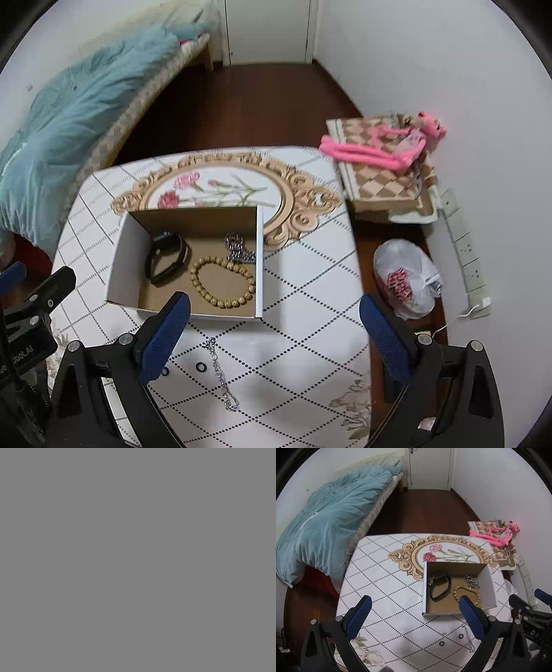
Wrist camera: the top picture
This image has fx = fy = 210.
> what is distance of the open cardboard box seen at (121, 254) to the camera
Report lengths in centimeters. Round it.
21 centimeters
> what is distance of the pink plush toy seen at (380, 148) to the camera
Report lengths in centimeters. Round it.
70 centimeters
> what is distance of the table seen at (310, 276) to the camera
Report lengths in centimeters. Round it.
26 centimeters
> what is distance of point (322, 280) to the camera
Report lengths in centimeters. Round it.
26 centimeters
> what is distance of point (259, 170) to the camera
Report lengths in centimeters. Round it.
34 centimeters
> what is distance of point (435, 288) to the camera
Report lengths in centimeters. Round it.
52 centimeters
